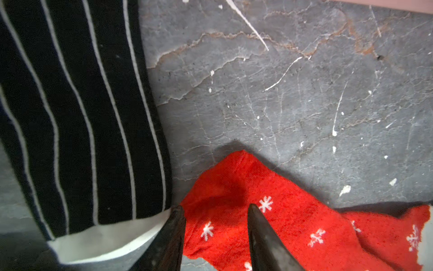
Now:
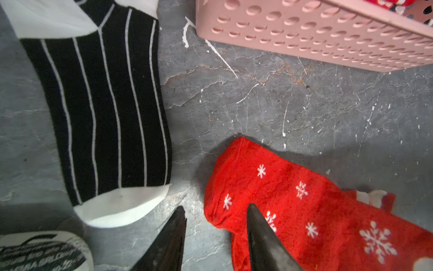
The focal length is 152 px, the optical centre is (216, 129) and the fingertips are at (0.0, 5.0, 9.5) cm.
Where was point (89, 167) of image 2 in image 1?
[55, 196]
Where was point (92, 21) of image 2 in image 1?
out of view
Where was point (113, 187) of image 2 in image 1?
[88, 224]
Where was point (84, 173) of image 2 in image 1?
[50, 203]
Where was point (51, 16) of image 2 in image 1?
out of view
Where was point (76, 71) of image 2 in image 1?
[12, 52]
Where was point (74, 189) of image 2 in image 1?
[42, 222]
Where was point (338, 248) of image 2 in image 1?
out of view
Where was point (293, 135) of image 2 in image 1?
[349, 133]
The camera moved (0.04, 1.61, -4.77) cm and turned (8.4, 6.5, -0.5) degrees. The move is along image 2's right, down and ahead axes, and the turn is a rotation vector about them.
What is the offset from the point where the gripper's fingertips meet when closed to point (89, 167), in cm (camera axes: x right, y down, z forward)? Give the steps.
In image 1: (55, 196)
Lens distortion: small
Without the rotation = (55, 196) rotated by (-8.4, -6.5, 0.5) degrees = (-6, 236)
Disparity in x = -6 - 89 = -95 px
Pixels from centre = -6 - 216 = -222 px
Depth = (focal length * move right - pixels from centre * move ahead) / disparity = (152 * 0.04 - (-222) * (-4.77)) / (-95) = (6.08 - 1058.94) / (-95) = -1052.86 / (-95) = 11.1 cm
Right of the camera: about -9.3 cm
Down from the camera: about 2.6 cm
From the fingertips = (right, down, depth) - fingertips = (-9.3, 2.6, 11.1) - (0.0, 5.0, 9.5) = (-9.3, -2.4, 1.6) cm
If I closed now, would that point be between the fingertips? no
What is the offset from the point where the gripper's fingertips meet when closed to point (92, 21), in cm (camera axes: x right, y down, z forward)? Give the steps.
In image 1: out of view, so can't triangulate
Estimated depth: about 11.4 cm
Right of the camera: about -9.4 cm
Down from the camera: about -7.6 cm
From the fingertips = (right, down, depth) - fingertips = (-9.4, -7.6, 11.4) - (0.0, 5.0, 9.5) = (-9.4, -12.6, 1.9) cm
If I closed now, would that point be between the fingertips? no
